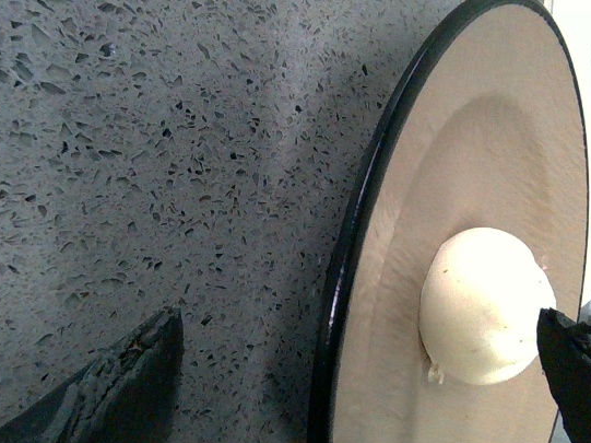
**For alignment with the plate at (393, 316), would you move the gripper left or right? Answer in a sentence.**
In this image, the plate sits on the gripper's right.

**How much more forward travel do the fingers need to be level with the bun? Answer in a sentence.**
Along the gripper's pointing direction, the bun lies ahead of the fingertips by 3.3 centimetres.

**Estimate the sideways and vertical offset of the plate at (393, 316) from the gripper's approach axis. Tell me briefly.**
You'd move 1.9 centimetres to the right and 3.2 centimetres down.

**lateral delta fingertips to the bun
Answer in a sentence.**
To line the gripper up with the bun, it needs to move 4.6 centimetres to the right.

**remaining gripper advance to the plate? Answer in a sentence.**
For the fingertips to be even with the plate, the arm must advance 3.8 centimetres.

